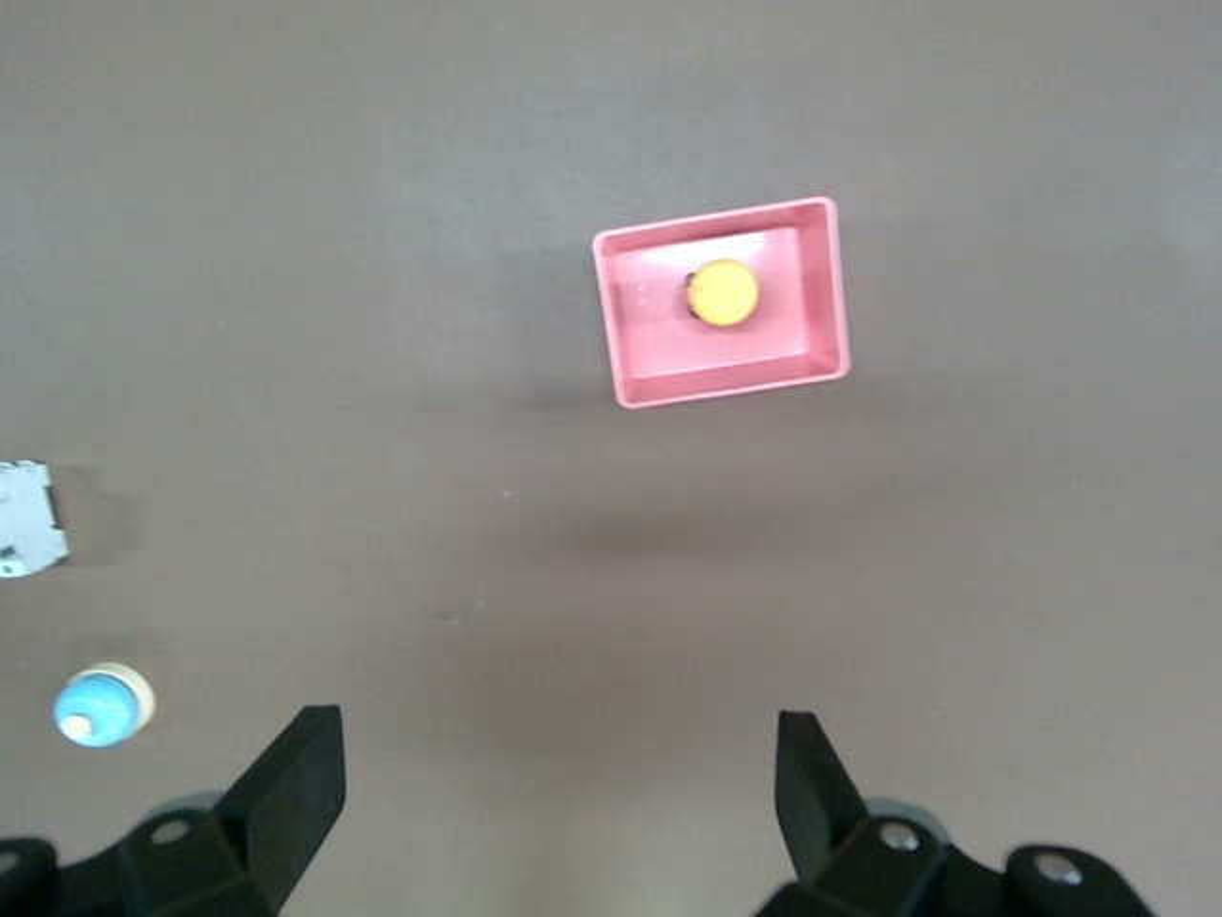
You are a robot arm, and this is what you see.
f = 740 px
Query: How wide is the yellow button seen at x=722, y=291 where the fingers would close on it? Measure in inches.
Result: My estimate is 1.6 inches.
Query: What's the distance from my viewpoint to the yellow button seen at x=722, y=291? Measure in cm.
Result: I'd say 43.7 centimetres.
